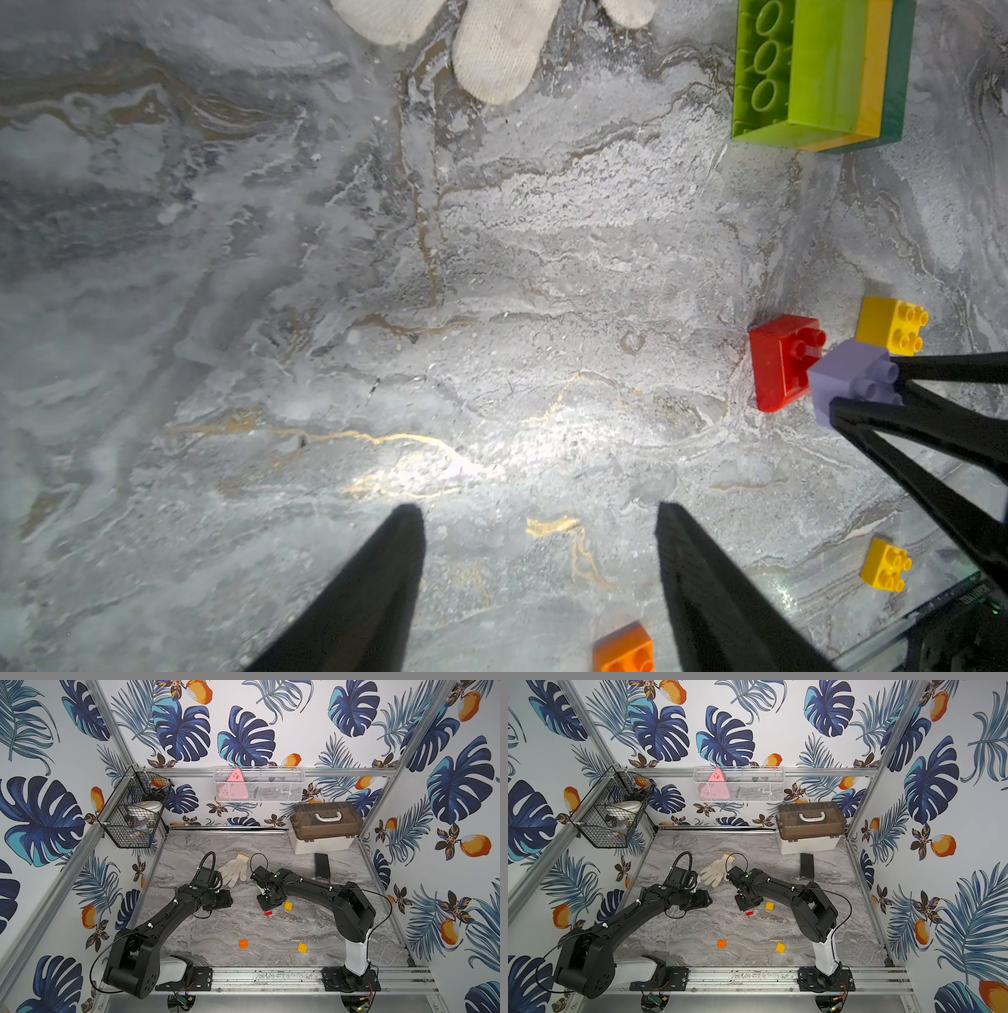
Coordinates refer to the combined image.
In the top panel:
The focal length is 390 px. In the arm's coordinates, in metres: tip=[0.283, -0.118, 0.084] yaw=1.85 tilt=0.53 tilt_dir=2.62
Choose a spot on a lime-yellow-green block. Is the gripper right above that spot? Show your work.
Lime-yellow-green block: at (828, 61)
Where the gripper would land: (475, 419)
Offset right in the image: about 0.161 m
Offset up in the image: about 0.147 m
Image right, in the arm's axes = (cos(yaw), sin(yaw)) = (cos(1.85), sin(1.85)) = (-0.276, 0.961)
Image up, in the arm's axes = (-sin(yaw), cos(yaw)) = (-0.961, -0.276)
Move = offset right * image right + offset up * image up = 0.161 * (-0.276, 0.961) + 0.147 * (-0.961, -0.276) = (-0.186, 0.114) m
New position = tip + move = (0.283, -0.118) + (-0.186, 0.114) = (0.097, -0.004) m
Distance to move = sqrt((-0.186)^2 + 0.114^2) = 0.218 m
Lined up (within 0.02 m)? 0.218 >= 0.02, so no
